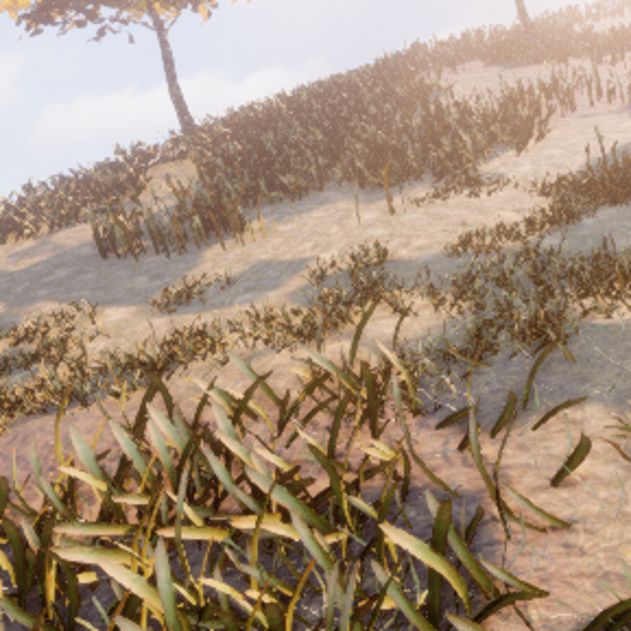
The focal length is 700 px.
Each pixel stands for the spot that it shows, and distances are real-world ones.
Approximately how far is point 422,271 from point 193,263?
5.83 metres

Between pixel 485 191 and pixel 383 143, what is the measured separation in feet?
20.3

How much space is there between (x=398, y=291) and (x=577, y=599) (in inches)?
241

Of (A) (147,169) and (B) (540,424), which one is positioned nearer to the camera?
(B) (540,424)

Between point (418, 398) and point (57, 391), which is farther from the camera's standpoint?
point (57, 391)

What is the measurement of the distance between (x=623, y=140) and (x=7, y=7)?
75.2ft

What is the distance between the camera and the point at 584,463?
4852 millimetres

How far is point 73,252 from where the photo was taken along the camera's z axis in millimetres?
18715

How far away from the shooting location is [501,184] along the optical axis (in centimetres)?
1361

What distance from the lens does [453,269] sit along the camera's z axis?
984 centimetres

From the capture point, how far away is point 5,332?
12.4 m

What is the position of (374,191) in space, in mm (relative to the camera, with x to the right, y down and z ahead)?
(1433, -2950, 16105)

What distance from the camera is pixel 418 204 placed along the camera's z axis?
545 inches

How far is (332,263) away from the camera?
1147 centimetres

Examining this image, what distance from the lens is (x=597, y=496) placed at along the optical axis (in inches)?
173

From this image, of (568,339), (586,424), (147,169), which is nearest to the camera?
(586,424)

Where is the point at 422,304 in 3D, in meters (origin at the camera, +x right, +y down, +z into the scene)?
(1.40, -0.17, 8.90)

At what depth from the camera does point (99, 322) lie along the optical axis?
40.1 ft

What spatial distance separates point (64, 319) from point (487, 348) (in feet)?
28.0

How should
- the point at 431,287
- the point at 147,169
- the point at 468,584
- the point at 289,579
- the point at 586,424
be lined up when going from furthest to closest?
1. the point at 147,169
2. the point at 431,287
3. the point at 586,424
4. the point at 289,579
5. the point at 468,584

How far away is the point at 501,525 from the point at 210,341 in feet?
18.2

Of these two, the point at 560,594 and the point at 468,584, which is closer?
the point at 560,594

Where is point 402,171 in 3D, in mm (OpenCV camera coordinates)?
(2062, -3365, 15771)
